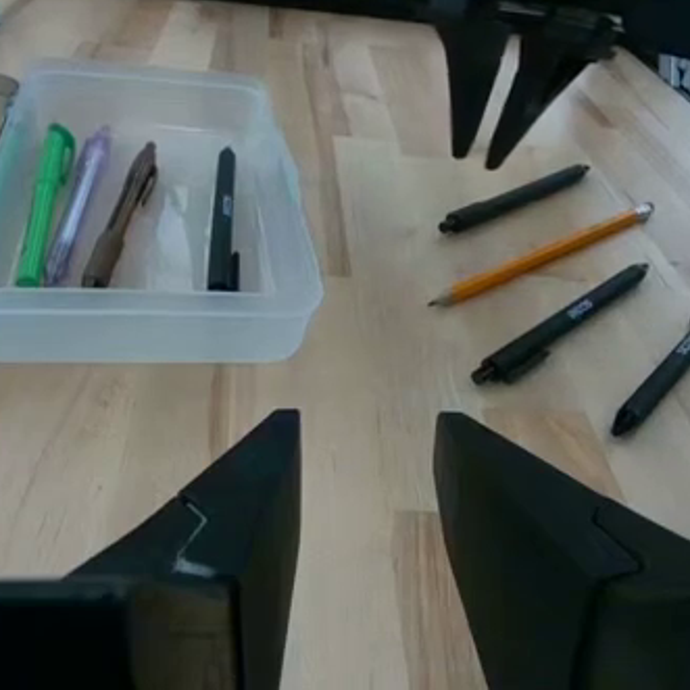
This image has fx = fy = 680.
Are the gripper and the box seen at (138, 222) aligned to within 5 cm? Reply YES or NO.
NO
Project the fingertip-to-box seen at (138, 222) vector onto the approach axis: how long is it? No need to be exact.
24 cm
